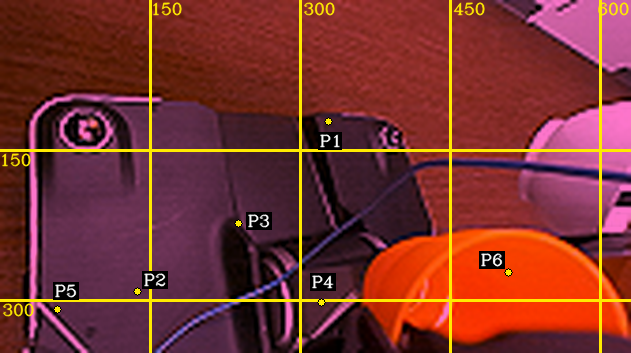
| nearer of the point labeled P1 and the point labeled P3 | point labeled P3 |
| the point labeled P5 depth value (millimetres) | 347 |
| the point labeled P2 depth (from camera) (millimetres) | 391 |
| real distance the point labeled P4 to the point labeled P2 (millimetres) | 213 |
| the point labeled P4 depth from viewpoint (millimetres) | 360 |
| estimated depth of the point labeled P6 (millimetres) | 151 |
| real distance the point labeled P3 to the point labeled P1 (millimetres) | 287 |
